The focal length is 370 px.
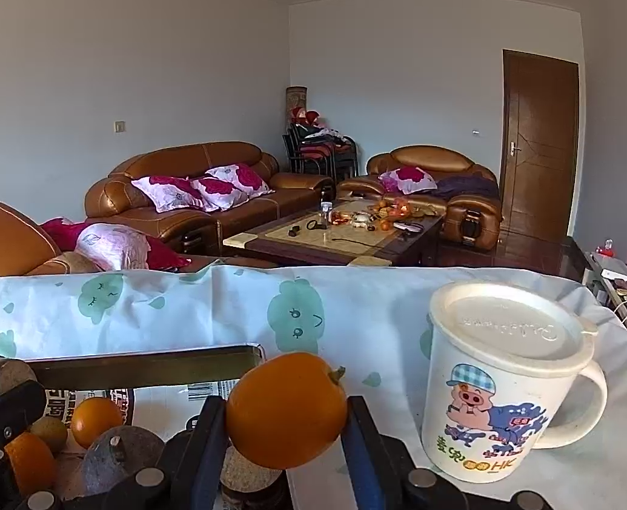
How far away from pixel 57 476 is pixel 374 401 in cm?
22.5

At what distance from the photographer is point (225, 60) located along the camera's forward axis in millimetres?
3441

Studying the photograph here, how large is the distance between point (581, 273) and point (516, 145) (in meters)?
1.587

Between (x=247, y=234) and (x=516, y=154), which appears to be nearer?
(x=247, y=234)

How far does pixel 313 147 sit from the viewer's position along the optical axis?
399.7 centimetres

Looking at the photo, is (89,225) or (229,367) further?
(89,225)

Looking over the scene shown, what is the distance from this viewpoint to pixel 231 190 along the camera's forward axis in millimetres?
2792

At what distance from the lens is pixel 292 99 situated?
14.653ft

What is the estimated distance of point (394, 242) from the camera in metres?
1.725

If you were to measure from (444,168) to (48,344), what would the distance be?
3826 millimetres

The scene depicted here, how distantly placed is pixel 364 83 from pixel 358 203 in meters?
2.430

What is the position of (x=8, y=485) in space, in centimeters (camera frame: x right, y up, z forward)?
(-8.6, -6.2, 6.3)

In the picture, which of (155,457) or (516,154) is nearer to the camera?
(155,457)

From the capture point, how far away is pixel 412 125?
13.223 feet

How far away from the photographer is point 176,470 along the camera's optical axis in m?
0.070

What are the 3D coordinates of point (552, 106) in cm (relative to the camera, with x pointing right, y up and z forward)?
(267.7, 175.6, 330.6)

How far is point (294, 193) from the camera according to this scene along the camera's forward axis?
331.1 centimetres

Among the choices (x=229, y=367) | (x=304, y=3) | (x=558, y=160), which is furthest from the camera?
(x=304, y=3)

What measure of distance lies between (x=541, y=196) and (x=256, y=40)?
3.654m

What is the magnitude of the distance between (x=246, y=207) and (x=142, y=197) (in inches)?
29.85

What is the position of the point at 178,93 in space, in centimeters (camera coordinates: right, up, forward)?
(-117.0, 149.9, 299.3)

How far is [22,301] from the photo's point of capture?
280 mm

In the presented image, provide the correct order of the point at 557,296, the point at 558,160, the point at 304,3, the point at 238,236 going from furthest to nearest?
1. the point at 304,3
2. the point at 558,160
3. the point at 238,236
4. the point at 557,296
